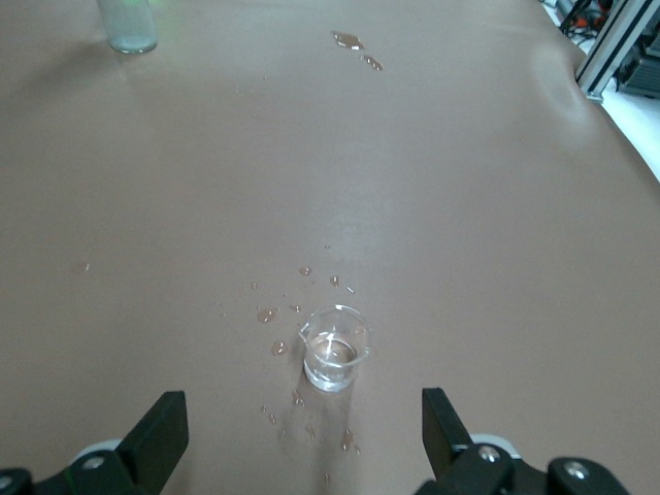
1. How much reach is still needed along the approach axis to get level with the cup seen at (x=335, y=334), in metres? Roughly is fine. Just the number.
0.19
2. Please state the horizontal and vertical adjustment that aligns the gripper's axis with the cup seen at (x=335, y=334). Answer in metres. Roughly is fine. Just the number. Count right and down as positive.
[0.02, 0.04]
